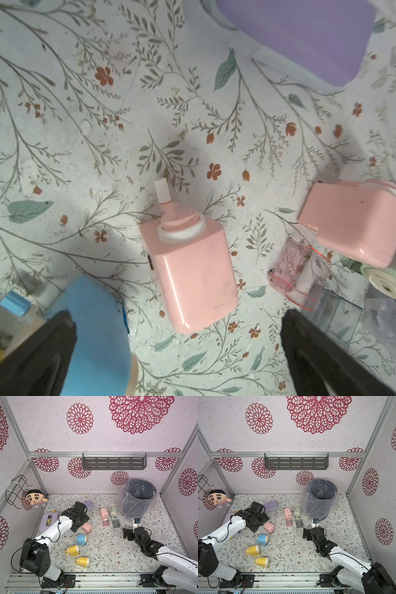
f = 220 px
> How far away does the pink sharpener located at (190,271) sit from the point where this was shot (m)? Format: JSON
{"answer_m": 0.143}
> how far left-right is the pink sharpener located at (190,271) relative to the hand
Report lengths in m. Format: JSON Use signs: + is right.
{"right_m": 0.004}
